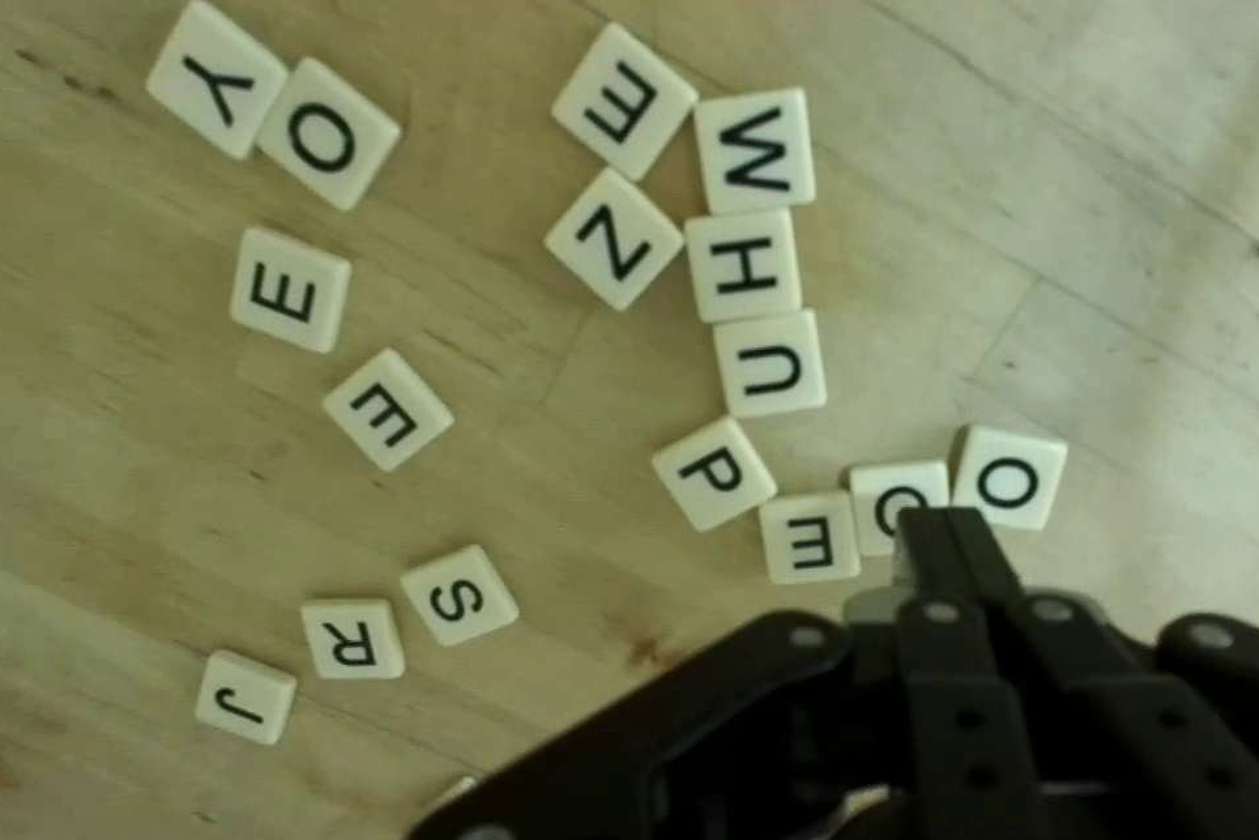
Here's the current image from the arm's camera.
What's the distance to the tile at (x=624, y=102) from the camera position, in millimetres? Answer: It's about 162 mm away.
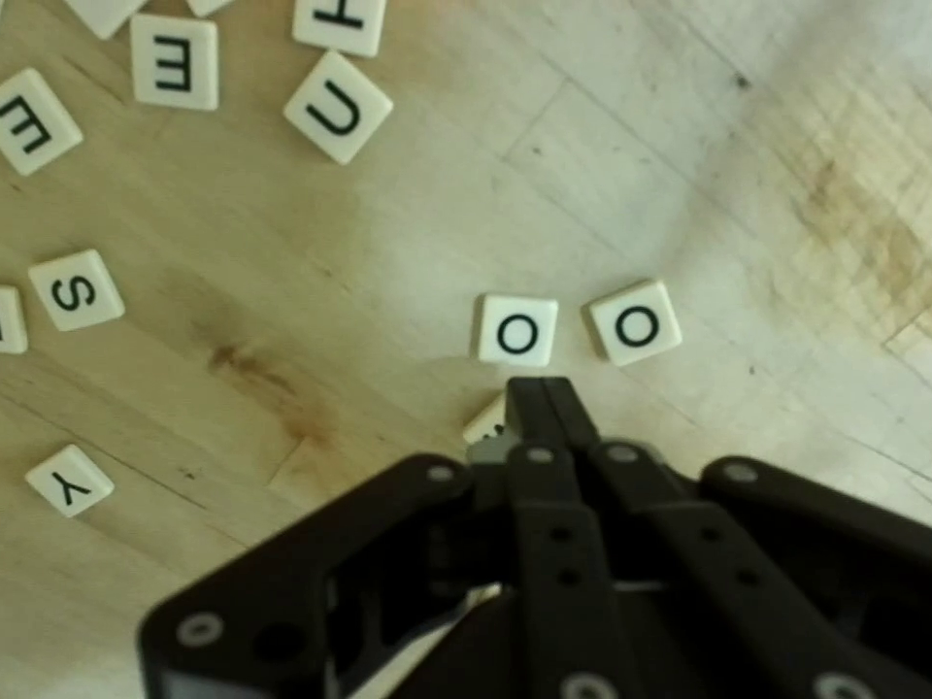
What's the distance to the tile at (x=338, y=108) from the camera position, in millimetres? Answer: It's about 162 mm away.
